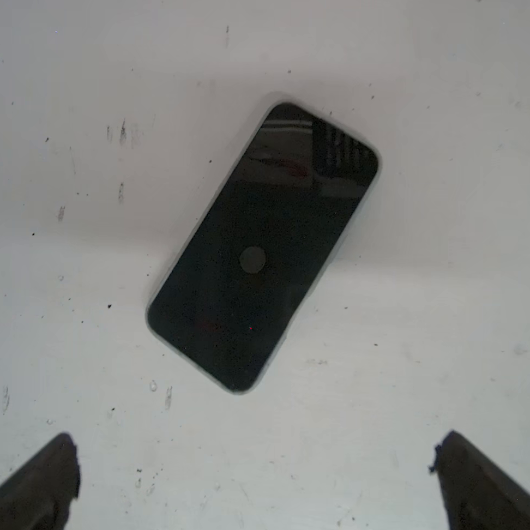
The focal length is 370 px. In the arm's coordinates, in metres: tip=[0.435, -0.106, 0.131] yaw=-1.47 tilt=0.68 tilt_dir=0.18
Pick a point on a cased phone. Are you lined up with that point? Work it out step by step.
Cased phone: at (262, 248)
Where the gripper would land if lowered straight down: (263, 385)
Gap right in the picture ≈ 0.000 m
Gap up in the picture ≈ 0.068 m
Picture right, in the arm's axes = (cos(yaw), sin(yaw)) = (cos(-1.47), sin(-1.47)) = (0.101, -0.995)
Picture up, in the arm's axes = (-sin(yaw), cos(yaw)) = (0.995, 0.101)
Move = gap right × picture right + gap up × picture up = 0.000 × (0.101, -0.995) + 0.068 × (0.995, 0.101) = (0.068, 0.007) m
New position = tip + move = (0.435, -0.106) + (0.068, 0.007) = (0.503, -0.099) m
Distance to move = √(0.068² + 0.007²) = 0.068 m
Lined up (within 0.02 m)? 0.068 ≥ 0.02, so no
